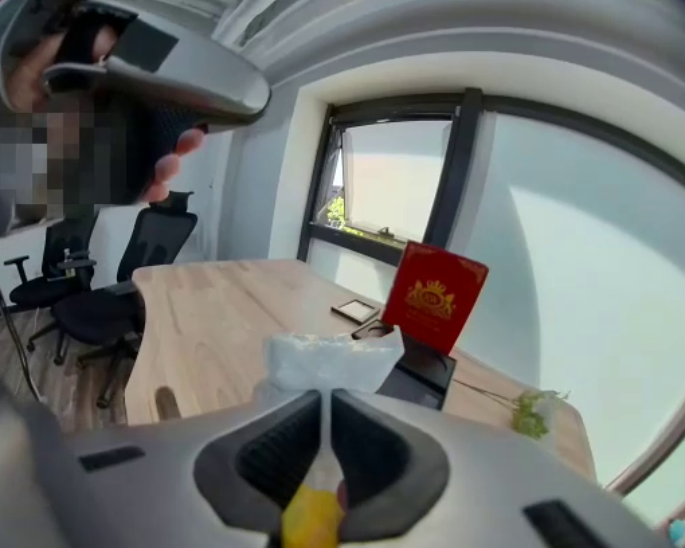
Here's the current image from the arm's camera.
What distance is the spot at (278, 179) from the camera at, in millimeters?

1171 millimeters

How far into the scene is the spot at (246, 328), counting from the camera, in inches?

16.9 inches

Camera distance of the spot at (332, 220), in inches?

59.1 inches

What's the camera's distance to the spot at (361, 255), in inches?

49.2 inches

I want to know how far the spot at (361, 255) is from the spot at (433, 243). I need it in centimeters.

45.1 centimeters

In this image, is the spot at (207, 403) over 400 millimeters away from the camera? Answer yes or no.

no

